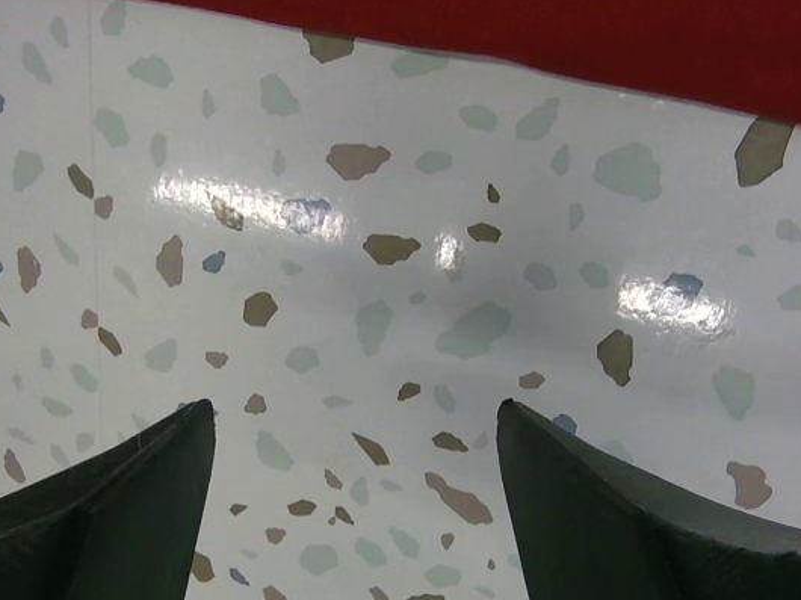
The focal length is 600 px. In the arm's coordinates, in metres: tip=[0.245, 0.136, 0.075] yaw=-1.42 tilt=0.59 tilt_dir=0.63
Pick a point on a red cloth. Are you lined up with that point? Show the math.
Red cloth: pixel (735, 40)
Where the gripper would land: (413, 330)
Offset right in the picture ≈ 0.082 m
Offset up in the picture ≈ 0.089 m
Picture right, in the arm's axes = (cos(yaw), sin(yaw)) = (cos(-1.42), sin(-1.42)) = (0.150, -0.989)
Picture up, in the arm's axes = (-sin(yaw), cos(yaw)) = (0.989, 0.150)
Move = offset right × picture right + offset up × picture up = 0.082 × (0.150, -0.989) + 0.089 × (0.989, 0.150) = (0.100, -0.068) m
New position = tip + move = (0.245, 0.136) + (0.100, -0.068) = (0.345, 0.068) m
Length of the move = √(0.100² + (-0.068)²) = 0.121 m
Lined up (within 0.02 m)? 0.121 ≥ 0.02, so no
